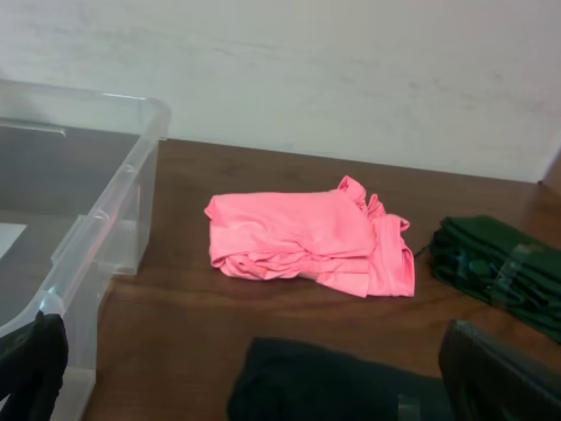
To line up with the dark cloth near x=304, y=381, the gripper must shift right.
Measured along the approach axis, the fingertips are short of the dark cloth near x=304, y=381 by 106 millimeters.
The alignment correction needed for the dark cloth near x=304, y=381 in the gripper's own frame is 33 millimeters right and 134 millimeters down.
